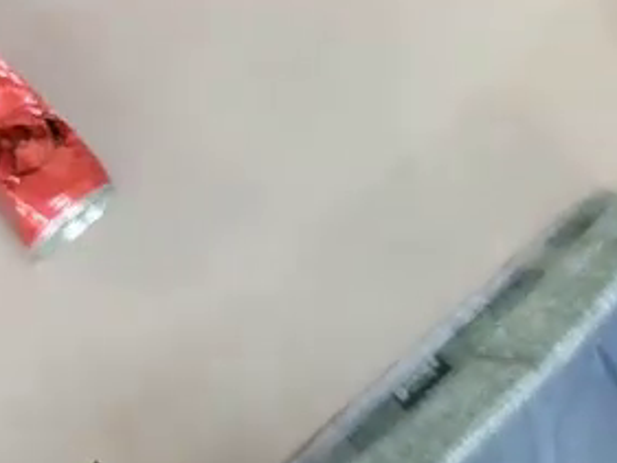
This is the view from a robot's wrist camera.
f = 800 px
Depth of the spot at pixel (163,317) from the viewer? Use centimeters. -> 38.5cm
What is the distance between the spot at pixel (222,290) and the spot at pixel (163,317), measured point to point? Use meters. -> 0.032m
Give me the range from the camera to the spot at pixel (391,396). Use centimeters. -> 39.6cm
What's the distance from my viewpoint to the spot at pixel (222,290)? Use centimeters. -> 39.3cm
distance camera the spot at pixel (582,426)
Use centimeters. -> 41.6cm
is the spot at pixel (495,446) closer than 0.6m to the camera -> yes
